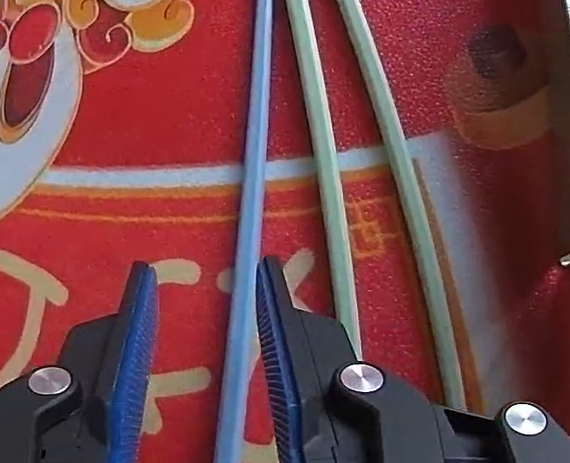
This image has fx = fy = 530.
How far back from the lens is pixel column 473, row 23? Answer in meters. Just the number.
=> 0.160
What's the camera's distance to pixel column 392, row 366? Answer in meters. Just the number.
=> 0.144
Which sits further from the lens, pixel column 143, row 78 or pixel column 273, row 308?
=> pixel column 143, row 78
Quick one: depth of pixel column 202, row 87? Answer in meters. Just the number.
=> 0.168
